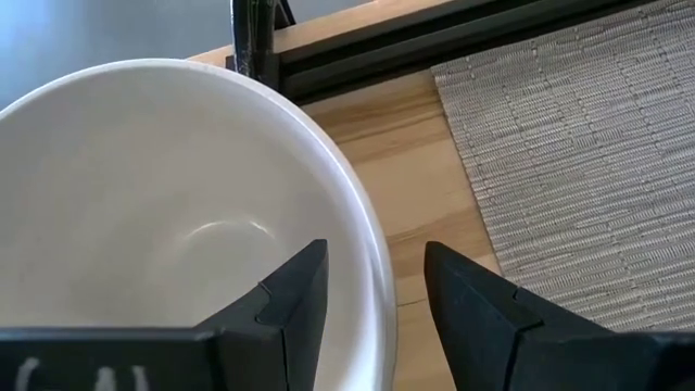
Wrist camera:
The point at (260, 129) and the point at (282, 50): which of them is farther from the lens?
point at (282, 50)
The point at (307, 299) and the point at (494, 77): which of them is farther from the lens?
point at (494, 77)
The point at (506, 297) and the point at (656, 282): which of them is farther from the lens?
point at (656, 282)
